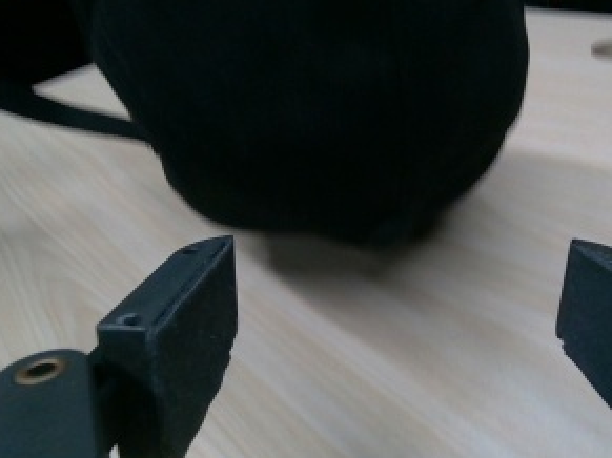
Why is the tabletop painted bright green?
The tabletop isn't green; it has a pale wood-grain surface.
Length of the straight line joining the point at [303, 391] and the cap at [329, 103]? In centimetres, please. Just the number.
11.2
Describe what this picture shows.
A dark, rounded fabric item that looks like a cap is above a light wood-grain surface, with two dark gripper fingers in the foreground.
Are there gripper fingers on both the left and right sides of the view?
Yes, one on each side.
Could you check if the cap at [329, 103] is closer to the camera than 33 cm?
yes
Which one's nearer, the point at [299, 326] or the point at [223, 446]?
point at [223, 446]
